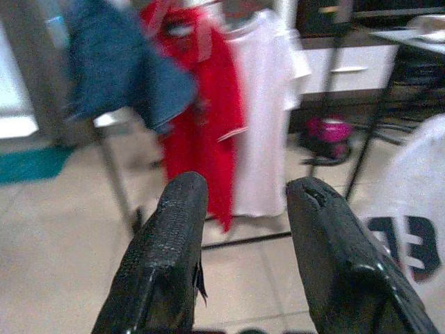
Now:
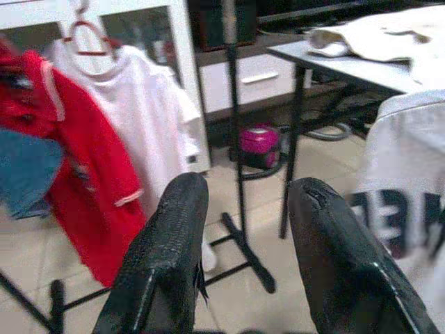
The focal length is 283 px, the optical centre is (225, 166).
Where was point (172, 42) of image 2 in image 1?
hidden
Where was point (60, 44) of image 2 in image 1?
[208, 1]
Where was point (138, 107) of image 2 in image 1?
[260, 61]
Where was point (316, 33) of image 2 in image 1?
[426, 20]
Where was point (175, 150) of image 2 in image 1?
[277, 103]
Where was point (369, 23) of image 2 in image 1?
out of view
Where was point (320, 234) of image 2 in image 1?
on the gripper
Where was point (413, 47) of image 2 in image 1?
out of view
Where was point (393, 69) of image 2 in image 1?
out of view
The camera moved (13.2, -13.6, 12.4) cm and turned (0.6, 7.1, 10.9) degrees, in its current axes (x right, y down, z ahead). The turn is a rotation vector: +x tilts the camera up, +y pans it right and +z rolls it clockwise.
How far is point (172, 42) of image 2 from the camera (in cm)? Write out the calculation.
Match in image 1: hidden, so can't triangulate
Estimated depth ≈ 113.1 cm
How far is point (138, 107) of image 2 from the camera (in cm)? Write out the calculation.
Match in image 1: (260, 61)
Lens distortion: small
Corrected for the turn = (260, 61) rotated by (-0.6, -7.1, -10.9) degrees = (205, 63)
Shift in x = 205 - 138 = 67 px
Pixels from centre = 205 - 225 = -20 px
Depth = (focal length × move right - pixels from centre × move ahead) / shift = (283 × 13.2 - (-20) × 12.4) / 67 = (3735.6 - (-248)) / 67 = 3983.6 / 67 = 59.5 cm
